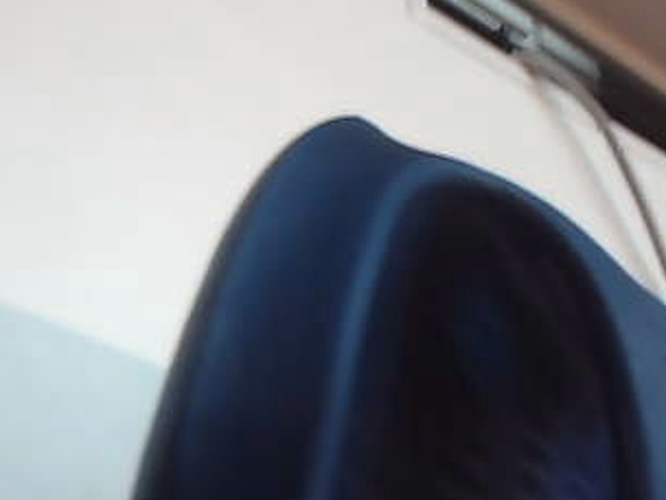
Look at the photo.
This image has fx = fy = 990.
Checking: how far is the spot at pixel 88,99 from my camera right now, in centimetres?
32.2
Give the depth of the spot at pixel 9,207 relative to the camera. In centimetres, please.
28.5
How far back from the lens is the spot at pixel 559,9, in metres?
0.630
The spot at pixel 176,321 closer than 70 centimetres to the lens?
yes
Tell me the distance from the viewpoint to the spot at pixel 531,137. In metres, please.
0.534
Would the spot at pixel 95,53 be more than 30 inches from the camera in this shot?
no
